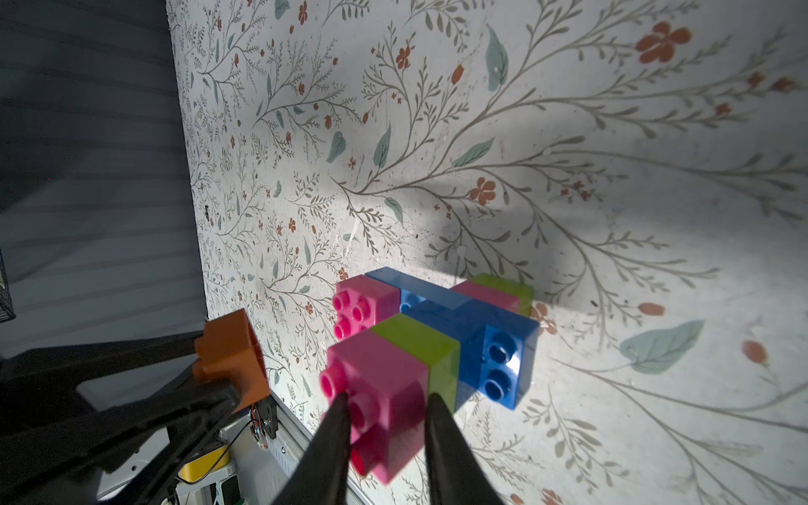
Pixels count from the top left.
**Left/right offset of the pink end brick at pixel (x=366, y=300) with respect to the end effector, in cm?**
Left by 1.4 cm.

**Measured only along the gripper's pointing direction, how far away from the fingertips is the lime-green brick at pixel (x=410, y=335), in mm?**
21 mm.

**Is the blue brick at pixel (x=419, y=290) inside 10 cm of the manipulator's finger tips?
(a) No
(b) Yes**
b

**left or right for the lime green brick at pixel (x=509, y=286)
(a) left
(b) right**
b

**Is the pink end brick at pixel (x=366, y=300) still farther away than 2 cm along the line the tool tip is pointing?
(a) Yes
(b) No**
a

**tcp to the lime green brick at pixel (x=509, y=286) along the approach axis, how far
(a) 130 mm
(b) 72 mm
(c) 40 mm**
b

